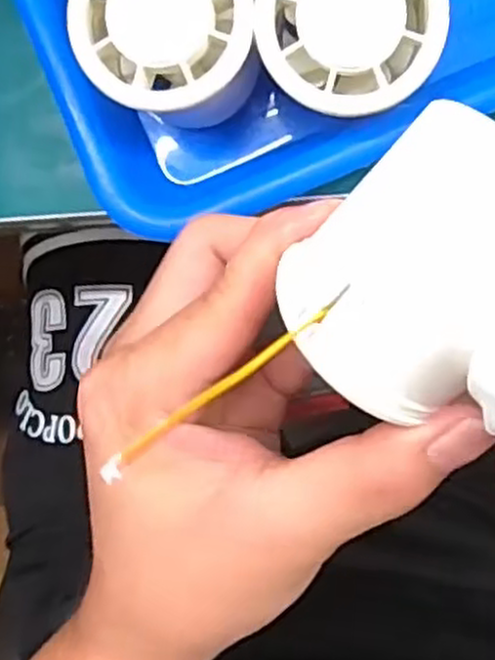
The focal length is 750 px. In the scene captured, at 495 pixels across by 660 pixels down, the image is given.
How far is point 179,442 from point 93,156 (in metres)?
0.116

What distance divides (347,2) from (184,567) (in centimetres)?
16.6

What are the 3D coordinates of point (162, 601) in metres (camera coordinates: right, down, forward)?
(-0.022, 0.070, 0.201)

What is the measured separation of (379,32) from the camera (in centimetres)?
21.8

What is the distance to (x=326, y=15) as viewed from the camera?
218 mm

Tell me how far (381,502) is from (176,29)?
0.494ft

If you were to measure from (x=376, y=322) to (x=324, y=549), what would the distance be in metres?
0.060

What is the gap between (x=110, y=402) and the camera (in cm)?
19.6

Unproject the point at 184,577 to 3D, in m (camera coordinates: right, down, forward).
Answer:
(-0.016, 0.063, 0.198)

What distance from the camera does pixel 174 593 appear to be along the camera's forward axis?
0.200m

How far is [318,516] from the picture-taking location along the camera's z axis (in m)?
0.184

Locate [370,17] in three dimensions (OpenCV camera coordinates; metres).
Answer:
(0.037, -0.094, 0.217)

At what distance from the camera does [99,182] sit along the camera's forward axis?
261 millimetres

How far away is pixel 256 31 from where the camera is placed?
0.732 feet

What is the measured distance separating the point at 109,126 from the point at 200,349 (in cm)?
11.9

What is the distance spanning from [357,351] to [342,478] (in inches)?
1.33

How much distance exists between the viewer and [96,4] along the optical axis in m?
0.227

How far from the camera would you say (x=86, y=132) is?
263 mm
